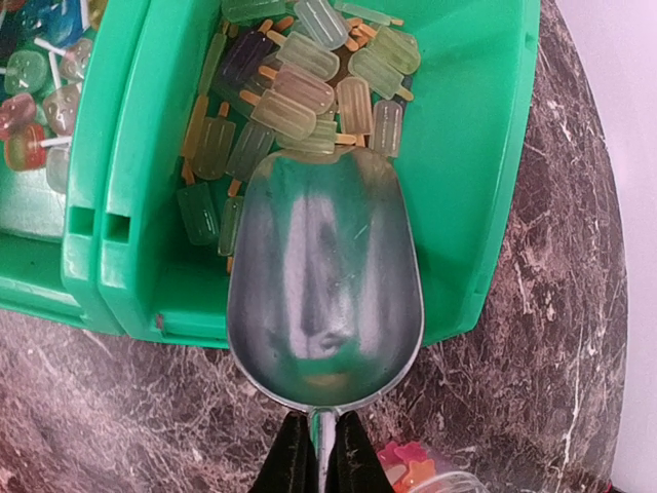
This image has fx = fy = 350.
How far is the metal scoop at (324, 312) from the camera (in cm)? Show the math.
Physical size ~ 5.7 cm
Opposite edges: (226, 318), (422, 308)
Apparent size = sqrt((422 - 226)**2 + (318 - 308)**2) = 196 px
Depth = focal length * physical size / apparent size = 350 * 5.7 / 196 = 10.2 cm
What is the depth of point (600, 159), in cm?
27.1
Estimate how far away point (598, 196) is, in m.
0.270
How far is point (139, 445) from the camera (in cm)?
15.1
